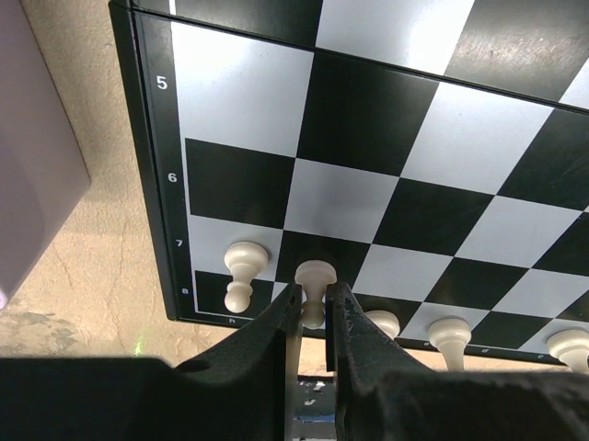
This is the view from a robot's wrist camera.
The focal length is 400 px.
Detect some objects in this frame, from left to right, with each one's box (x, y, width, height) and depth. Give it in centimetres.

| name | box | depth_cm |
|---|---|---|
| white chess piece | [225, 242, 44, 71] | 14.1 |
| white chess piece | [428, 318, 43, 53] | 17.5 |

